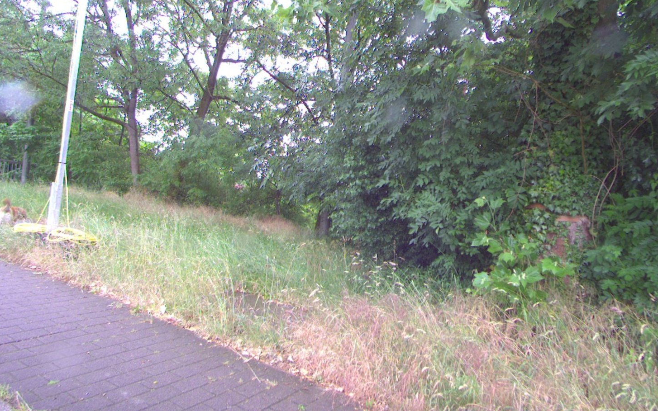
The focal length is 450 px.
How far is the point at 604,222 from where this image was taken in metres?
3.79

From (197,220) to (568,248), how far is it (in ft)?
37.1

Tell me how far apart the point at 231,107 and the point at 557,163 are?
14.2 meters

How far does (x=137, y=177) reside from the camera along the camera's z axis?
1449cm

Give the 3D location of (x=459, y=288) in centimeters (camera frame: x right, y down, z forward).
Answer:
(133, 81, 451)

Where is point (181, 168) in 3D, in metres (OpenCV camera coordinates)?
(-5.26, -1.28, 16.10)

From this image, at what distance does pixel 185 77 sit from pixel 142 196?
161 inches

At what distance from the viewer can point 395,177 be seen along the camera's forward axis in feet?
16.0

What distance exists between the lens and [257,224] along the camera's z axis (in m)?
13.6

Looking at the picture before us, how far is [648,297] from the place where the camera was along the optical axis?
358 centimetres

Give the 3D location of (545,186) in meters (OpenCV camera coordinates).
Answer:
(2.06, -0.18, 4.18)

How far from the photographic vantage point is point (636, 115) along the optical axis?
3.04 m

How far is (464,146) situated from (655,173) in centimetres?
163

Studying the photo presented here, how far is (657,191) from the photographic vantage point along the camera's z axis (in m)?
3.61

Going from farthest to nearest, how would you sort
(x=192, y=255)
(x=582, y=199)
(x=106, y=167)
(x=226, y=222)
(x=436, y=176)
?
1. (x=106, y=167)
2. (x=226, y=222)
3. (x=192, y=255)
4. (x=436, y=176)
5. (x=582, y=199)

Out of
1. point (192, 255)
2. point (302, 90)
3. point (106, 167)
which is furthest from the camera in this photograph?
point (106, 167)

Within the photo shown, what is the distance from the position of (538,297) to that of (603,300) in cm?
75

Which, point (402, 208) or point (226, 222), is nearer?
point (402, 208)

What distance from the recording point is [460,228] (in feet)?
13.9

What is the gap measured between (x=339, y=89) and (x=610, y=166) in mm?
2784

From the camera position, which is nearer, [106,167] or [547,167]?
[547,167]

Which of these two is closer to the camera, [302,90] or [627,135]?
[627,135]

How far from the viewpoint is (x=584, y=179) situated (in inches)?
157
